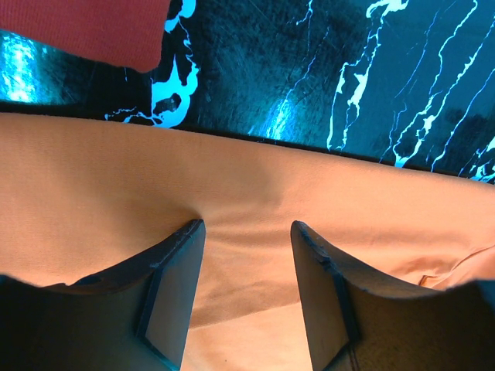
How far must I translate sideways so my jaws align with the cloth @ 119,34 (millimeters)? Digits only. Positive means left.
+34
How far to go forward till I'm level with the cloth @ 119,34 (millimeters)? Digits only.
5
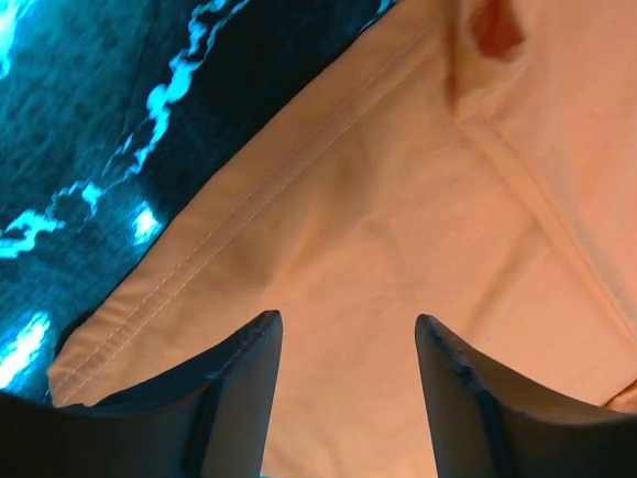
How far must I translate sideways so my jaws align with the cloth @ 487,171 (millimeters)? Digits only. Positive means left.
-58
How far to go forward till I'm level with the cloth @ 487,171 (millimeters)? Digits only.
67
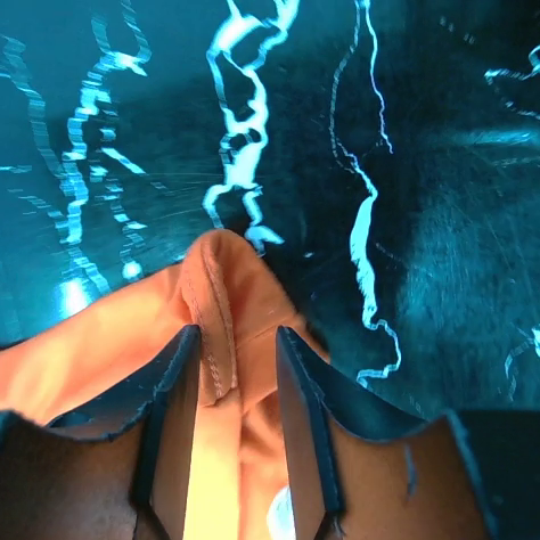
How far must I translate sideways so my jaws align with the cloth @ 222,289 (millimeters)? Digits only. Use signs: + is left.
+5
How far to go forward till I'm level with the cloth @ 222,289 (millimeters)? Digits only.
19
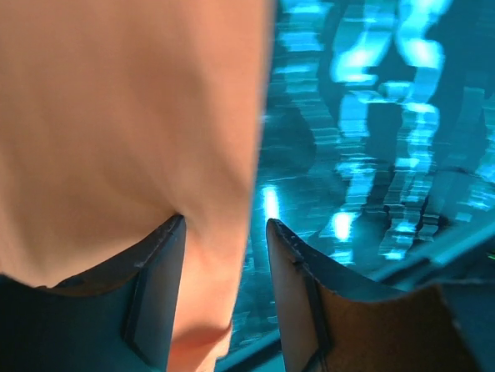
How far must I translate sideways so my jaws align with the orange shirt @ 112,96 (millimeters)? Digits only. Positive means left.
+41
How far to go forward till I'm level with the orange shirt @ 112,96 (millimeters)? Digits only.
19
